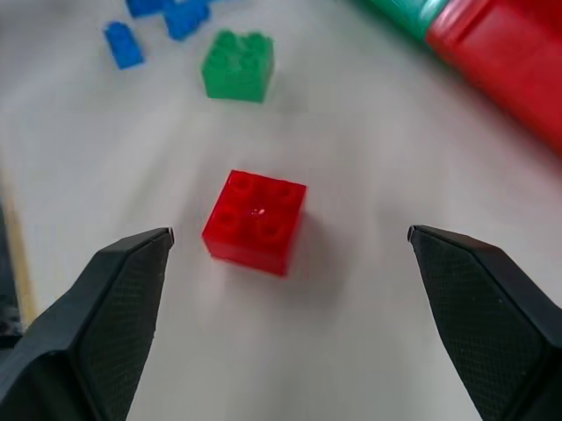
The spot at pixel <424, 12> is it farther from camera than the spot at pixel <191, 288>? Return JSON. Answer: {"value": true}
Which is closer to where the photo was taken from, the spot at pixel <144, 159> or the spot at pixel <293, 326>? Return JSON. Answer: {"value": "spot at pixel <293, 326>"}
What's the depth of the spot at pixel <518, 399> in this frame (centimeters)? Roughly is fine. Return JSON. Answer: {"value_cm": 6}
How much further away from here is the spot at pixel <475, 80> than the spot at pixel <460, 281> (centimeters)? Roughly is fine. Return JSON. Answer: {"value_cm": 8}
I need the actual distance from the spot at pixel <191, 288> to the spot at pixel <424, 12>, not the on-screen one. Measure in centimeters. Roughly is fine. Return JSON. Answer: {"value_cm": 17}
